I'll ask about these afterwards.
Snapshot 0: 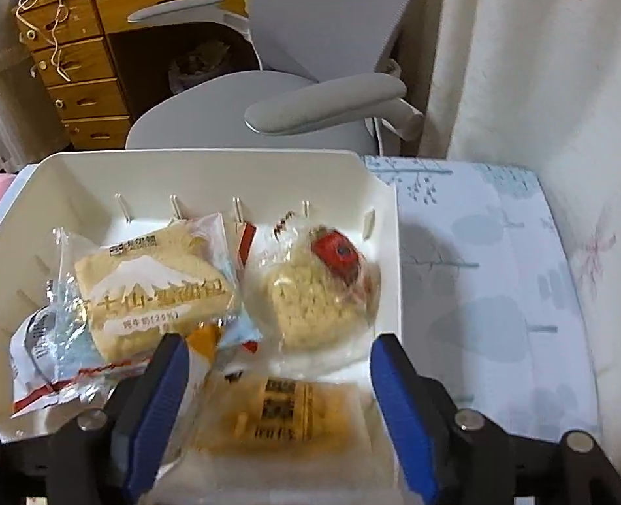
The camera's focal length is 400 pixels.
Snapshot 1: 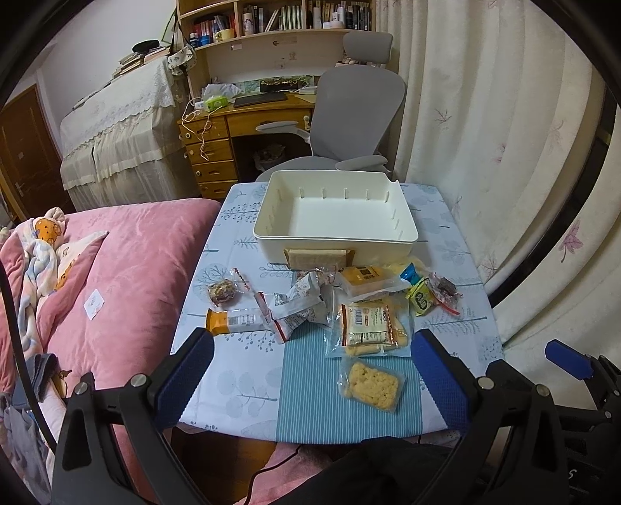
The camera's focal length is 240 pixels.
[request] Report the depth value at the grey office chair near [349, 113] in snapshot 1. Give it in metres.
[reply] About 0.862 m.
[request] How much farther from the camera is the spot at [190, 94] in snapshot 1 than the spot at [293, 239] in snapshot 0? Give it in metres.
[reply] 0.877 m.
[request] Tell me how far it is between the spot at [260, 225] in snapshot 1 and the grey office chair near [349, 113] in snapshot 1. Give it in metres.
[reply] About 0.738 m.
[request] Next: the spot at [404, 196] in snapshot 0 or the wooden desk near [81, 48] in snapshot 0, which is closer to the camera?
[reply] The spot at [404, 196] in snapshot 0.
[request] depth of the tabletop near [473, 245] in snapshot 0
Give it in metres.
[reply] About 0.338 m.
